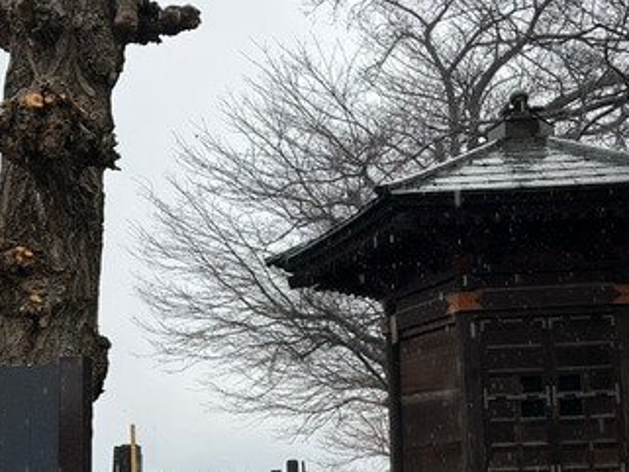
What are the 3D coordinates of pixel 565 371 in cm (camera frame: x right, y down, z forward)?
(211, 113, 736)

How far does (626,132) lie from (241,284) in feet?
26.9

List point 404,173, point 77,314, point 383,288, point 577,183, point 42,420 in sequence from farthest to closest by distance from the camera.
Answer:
1. point 404,173
2. point 383,288
3. point 577,183
4. point 77,314
5. point 42,420

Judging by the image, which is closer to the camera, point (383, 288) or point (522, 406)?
point (522, 406)

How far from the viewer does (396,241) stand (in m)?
7.50

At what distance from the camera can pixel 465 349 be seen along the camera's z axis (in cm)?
747

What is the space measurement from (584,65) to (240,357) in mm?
9179

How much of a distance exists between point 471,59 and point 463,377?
13221 mm

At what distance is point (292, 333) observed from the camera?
61.8 ft

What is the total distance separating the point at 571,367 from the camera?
7.35 metres

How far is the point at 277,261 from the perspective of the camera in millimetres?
8914

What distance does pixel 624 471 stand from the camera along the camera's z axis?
7.05 meters

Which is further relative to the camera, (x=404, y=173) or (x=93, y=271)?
(x=404, y=173)

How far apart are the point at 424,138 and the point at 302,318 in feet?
14.6

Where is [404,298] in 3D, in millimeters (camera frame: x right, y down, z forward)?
(862, 598, 8518)

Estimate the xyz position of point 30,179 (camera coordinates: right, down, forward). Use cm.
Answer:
(-160, -31, 539)

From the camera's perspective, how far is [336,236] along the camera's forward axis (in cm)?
803

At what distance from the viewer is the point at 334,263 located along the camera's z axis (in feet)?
27.7

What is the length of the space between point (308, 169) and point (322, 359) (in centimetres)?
438

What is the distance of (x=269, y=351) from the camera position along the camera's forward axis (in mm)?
19235

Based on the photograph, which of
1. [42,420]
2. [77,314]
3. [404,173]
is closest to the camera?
[42,420]

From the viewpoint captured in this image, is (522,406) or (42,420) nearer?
(42,420)

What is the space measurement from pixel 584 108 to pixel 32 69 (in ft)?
32.1
